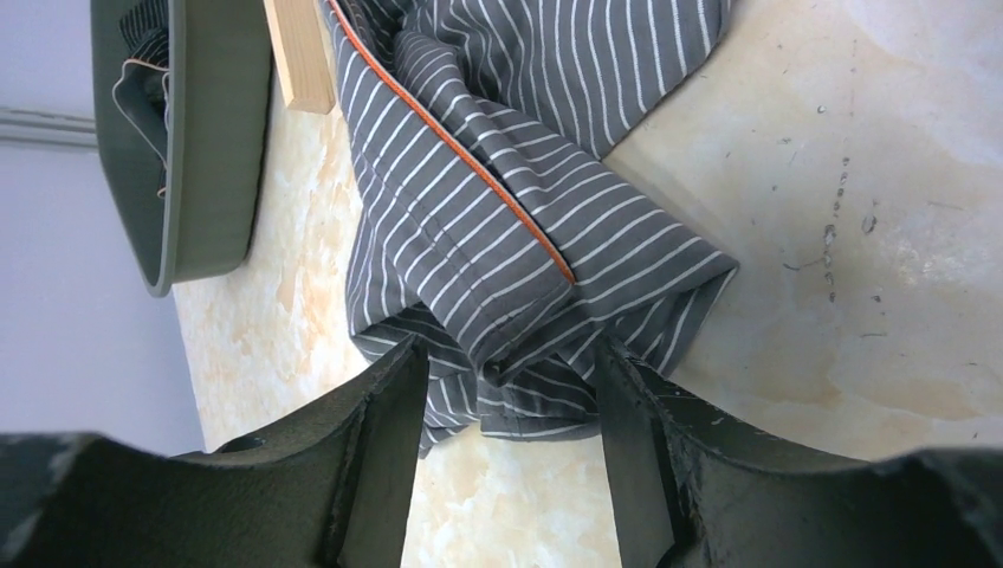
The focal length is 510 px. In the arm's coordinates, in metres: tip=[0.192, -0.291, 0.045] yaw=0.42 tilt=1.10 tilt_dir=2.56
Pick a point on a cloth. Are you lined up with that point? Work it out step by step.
Cloth: at (521, 259)
Where the gripper would land if lowered vertically: (509, 350)
Error right in the image: about 0.009 m
Error up in the image: about 0.025 m
Image right, in the arm's axes = (cos(yaw), sin(yaw)) = (cos(0.42), sin(0.42)) = (0.913, 0.408)
Image up, in the arm's axes = (-sin(yaw), cos(yaw)) = (-0.408, 0.913)
Move = error right * image right + error up * image up = 0.009 * (0.913, 0.408) + 0.025 * (-0.408, 0.913) = (-0.002, 0.026) m
Target = tip + move = (0.192, -0.291) + (-0.002, 0.026) = (0.190, -0.265) m
Length of the move = sqrt((-0.002)^2 + 0.026^2) = 0.026 m
Lined up (within 0.02 m)? 0.026 >= 0.02, so no
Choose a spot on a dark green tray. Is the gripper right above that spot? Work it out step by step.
Dark green tray: at (186, 227)
Where the gripper would land if lowered vertically: (509, 350)
Error right in the image: about -0.287 m
Error up in the image: about 0.052 m
Image right, in the arm's axes = (cos(yaw), sin(yaw)) = (cos(0.42), sin(0.42)) = (0.913, 0.408)
Image up, in the arm's axes = (-sin(yaw), cos(yaw)) = (-0.408, 0.913)
Move = error right * image right + error up * image up = -0.287 * (0.913, 0.408) + 0.052 * (-0.408, 0.913) = (-0.283, -0.070) m
Target = tip + move = (0.192, -0.291) + (-0.283, -0.070) = (-0.091, -0.361) m
Length of the move = sqrt((-0.283)^2 + (-0.070)^2) = 0.292 m
Lined up (within 0.02 m)? 0.292 >= 0.02, so no
